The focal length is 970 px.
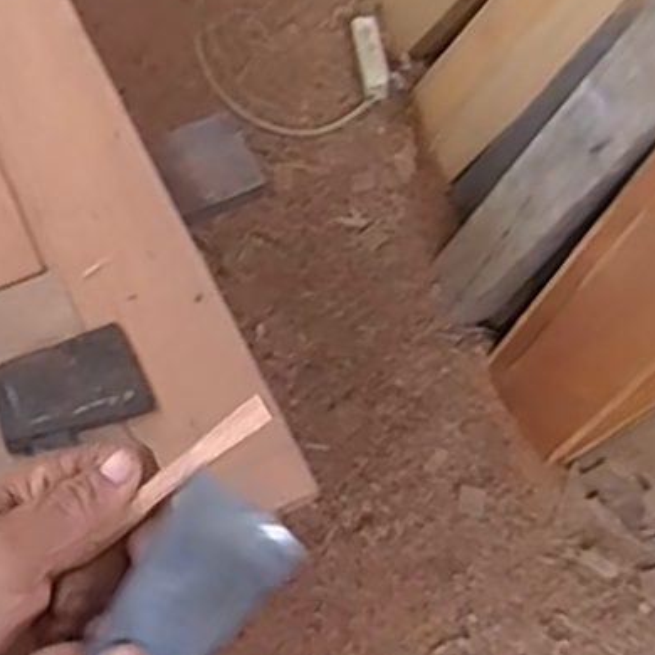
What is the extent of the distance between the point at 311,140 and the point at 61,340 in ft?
3.430

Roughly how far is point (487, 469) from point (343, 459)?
0.720ft

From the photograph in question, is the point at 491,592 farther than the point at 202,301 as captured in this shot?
Yes

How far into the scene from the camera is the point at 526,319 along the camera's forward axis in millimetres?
1472

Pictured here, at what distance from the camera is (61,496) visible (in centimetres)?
35.4

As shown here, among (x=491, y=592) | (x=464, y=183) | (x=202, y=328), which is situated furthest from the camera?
(x=464, y=183)

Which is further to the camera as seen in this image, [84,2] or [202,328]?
[84,2]

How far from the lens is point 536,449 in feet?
5.010

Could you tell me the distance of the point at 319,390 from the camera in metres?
1.512

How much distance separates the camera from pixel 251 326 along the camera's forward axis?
5.015 ft

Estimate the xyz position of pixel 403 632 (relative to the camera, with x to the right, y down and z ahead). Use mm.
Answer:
(105, 432, 1412)

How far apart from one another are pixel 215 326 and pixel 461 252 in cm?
87.5

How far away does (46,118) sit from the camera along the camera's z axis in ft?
2.589

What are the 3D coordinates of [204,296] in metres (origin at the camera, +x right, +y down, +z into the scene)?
(-0.095, -0.024, 0.739)

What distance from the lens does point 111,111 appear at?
2.617 ft

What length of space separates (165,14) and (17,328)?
1.177 meters

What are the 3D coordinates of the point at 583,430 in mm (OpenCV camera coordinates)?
(358, 145, 1434)

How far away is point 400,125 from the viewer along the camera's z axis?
1.737 meters

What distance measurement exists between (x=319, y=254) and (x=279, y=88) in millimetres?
336

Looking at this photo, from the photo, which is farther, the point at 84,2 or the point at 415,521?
the point at 84,2

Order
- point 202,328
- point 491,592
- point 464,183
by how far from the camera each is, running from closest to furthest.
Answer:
point 202,328 < point 491,592 < point 464,183

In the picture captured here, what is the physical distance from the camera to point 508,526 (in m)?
1.495

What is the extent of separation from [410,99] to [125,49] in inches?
20.42
